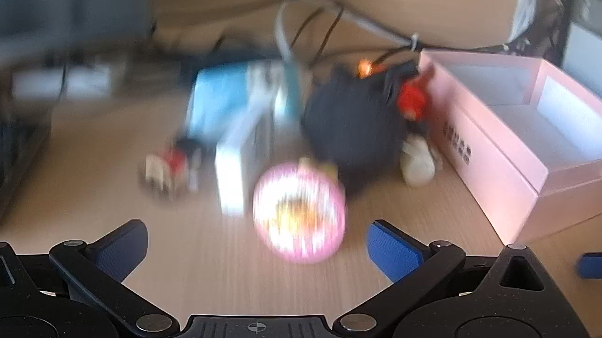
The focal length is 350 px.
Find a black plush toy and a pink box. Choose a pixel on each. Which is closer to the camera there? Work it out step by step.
Black plush toy: at (353, 124), depth: about 23.2 cm
Pink box: at (544, 168), depth: about 15.3 cm
Depths: 15.3 < 23.2
Closer: pink box
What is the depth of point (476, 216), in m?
0.215
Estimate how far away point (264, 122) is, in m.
0.272
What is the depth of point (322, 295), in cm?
17.9
